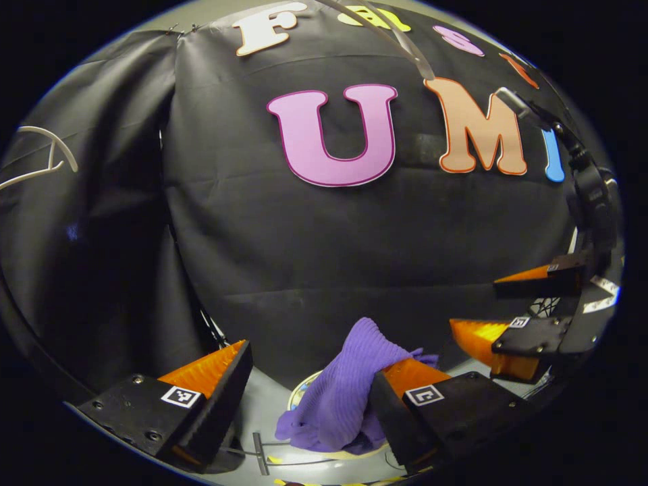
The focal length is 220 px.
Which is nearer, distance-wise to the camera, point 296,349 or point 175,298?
point 175,298

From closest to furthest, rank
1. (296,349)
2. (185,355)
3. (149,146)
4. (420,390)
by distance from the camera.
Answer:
(420,390)
(149,146)
(185,355)
(296,349)

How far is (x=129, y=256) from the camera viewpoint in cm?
35.0

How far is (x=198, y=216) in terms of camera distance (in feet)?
1.662

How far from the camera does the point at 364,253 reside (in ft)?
1.685

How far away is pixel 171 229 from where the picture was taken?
1.685ft

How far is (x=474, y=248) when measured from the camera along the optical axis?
1.532ft

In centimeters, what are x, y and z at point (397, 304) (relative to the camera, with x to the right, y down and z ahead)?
(20.5, 18.9, 55.1)

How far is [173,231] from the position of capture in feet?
1.699

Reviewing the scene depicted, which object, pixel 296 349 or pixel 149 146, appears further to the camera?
pixel 296 349

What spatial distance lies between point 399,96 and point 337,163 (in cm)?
24.6

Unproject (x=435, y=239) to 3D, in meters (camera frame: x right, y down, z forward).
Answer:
(0.270, -0.009, 0.476)

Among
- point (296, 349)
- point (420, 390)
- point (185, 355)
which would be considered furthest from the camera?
point (296, 349)

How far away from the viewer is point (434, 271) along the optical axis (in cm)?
50.6

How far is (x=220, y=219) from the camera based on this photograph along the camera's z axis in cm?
51.4

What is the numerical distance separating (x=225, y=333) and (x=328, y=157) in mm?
714

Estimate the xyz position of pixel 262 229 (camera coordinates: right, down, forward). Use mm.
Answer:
(-154, -38, 524)

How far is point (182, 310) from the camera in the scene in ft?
1.696

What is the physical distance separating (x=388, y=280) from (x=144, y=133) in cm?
76.1

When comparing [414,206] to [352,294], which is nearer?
[414,206]

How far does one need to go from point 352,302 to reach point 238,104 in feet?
2.195

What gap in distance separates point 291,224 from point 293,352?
50.6 cm

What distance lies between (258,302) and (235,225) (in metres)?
0.263
